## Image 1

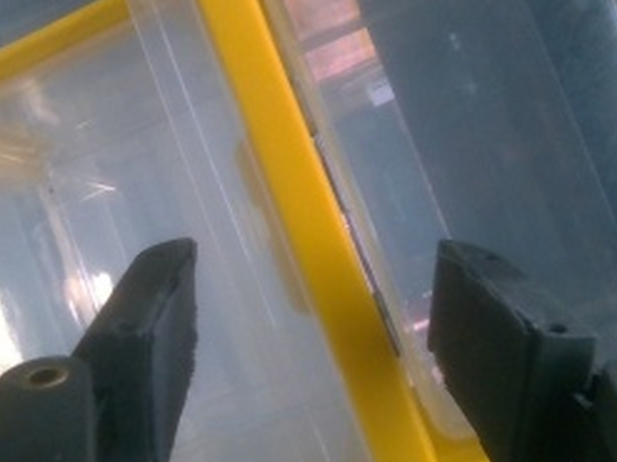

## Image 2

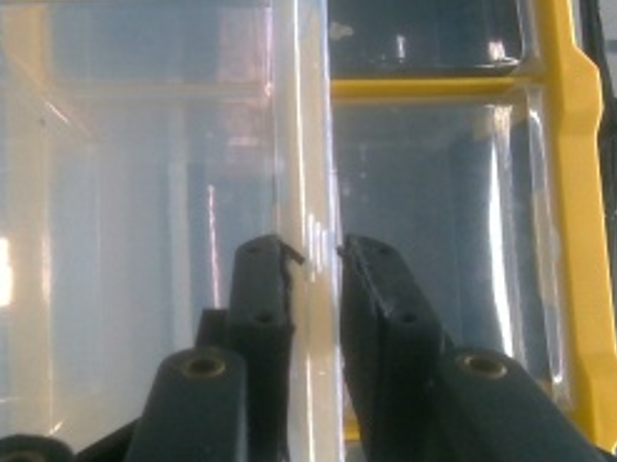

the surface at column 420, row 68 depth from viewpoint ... 20.4 centimeters
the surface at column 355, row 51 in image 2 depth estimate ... 20.2 centimeters
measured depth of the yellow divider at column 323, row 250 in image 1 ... 11.2 centimeters
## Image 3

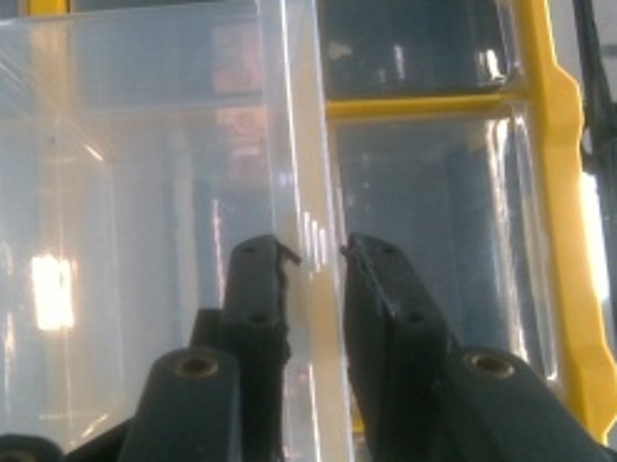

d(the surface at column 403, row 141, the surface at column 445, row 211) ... 3.2 centimeters
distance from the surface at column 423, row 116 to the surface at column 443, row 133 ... 1.1 centimeters
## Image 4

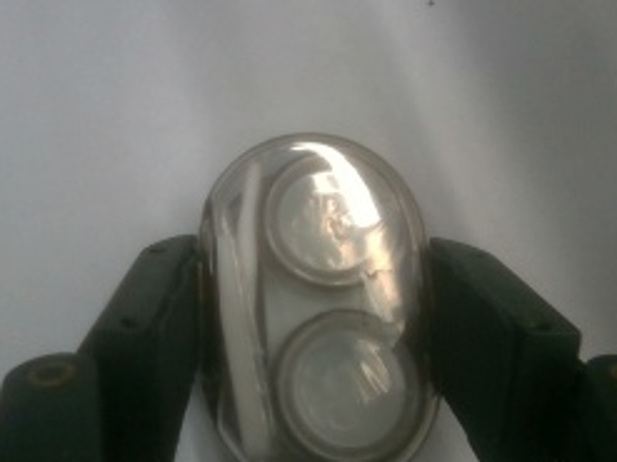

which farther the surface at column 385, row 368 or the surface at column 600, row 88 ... The surface at column 600, row 88
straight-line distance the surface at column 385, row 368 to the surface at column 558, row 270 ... 5.9 centimeters
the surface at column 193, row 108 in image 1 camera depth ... 11.2 centimeters
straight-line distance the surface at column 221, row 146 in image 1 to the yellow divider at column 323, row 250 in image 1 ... 3.0 centimeters
